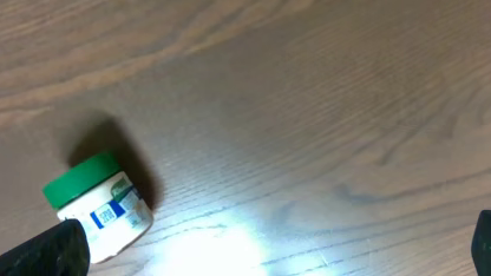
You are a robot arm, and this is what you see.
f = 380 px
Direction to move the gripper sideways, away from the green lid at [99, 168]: right.
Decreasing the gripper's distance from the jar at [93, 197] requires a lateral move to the left.
